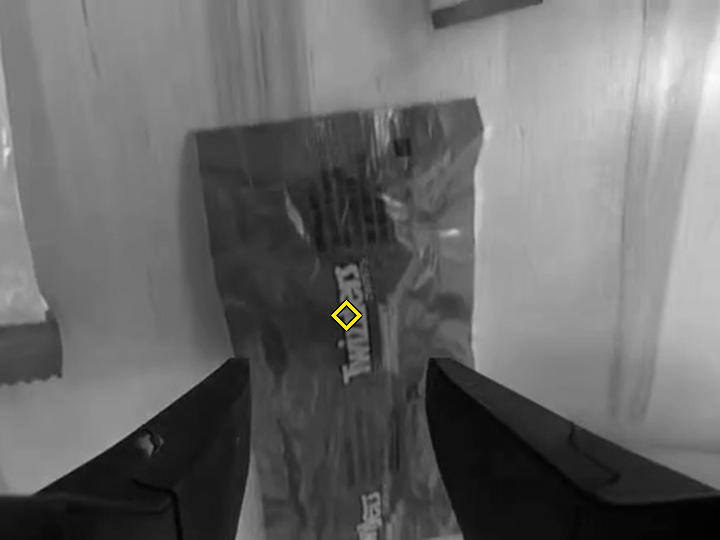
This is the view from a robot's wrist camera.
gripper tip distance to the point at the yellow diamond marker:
1.6 cm
